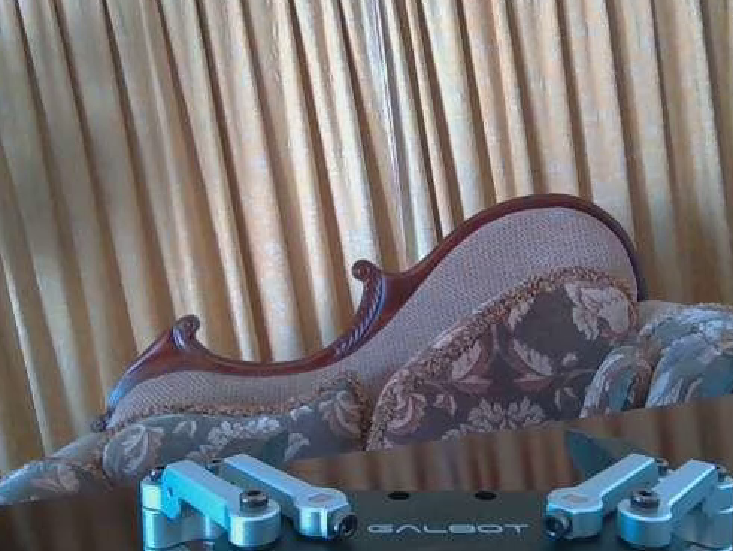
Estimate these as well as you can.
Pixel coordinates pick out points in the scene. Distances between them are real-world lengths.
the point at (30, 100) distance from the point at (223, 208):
0.84 m
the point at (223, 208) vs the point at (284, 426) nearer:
The point at (284, 426)
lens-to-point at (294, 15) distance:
2.26 m
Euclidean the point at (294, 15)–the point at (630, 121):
1.34 m
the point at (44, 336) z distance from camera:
2.38 m
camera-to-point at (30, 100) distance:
2.34 m
